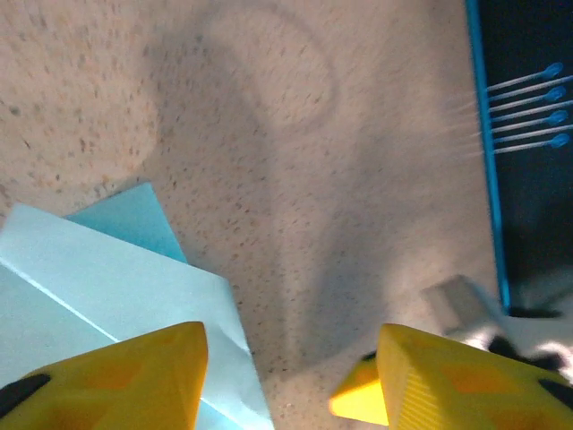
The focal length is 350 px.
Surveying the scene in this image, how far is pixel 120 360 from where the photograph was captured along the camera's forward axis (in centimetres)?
7.1

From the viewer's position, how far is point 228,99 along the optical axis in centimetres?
22.5

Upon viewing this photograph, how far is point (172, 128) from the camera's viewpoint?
19.7cm

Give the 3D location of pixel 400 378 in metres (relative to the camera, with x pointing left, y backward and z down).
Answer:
(-0.025, -0.077, 0.036)

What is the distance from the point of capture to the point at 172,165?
19.6 cm

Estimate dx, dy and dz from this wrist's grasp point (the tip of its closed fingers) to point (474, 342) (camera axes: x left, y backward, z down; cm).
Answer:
(-7.7, -5.2, 1.9)

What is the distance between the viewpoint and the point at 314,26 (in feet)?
0.947

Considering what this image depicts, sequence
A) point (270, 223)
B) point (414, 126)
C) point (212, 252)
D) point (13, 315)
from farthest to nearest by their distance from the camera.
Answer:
1. point (414, 126)
2. point (270, 223)
3. point (212, 252)
4. point (13, 315)

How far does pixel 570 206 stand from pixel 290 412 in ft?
1.862

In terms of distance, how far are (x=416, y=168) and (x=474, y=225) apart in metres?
0.189

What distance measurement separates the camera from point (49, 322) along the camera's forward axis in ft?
0.499

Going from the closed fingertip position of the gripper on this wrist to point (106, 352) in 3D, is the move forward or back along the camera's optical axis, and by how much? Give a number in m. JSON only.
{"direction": "back", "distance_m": 0.020}

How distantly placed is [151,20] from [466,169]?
0.464 m

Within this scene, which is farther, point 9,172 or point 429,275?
point 429,275

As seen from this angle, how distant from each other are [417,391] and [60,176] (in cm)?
16.7

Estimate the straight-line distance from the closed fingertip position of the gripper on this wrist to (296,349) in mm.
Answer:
173

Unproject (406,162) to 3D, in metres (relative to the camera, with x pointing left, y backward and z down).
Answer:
(-0.131, -0.381, -0.057)

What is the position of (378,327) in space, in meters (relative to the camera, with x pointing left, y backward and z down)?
(-0.086, -0.326, 0.106)

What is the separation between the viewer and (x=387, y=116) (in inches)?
14.16

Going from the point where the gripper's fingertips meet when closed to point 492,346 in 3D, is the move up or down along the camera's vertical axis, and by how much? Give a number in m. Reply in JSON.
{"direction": "down", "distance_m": 0.020}

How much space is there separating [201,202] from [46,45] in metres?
0.105

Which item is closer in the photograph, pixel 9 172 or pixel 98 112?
pixel 9 172

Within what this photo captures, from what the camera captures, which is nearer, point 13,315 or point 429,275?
point 13,315

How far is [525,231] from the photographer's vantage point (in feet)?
1.965

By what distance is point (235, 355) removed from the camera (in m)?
0.202

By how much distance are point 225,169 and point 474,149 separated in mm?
463

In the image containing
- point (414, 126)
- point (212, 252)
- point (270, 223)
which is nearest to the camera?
point (212, 252)
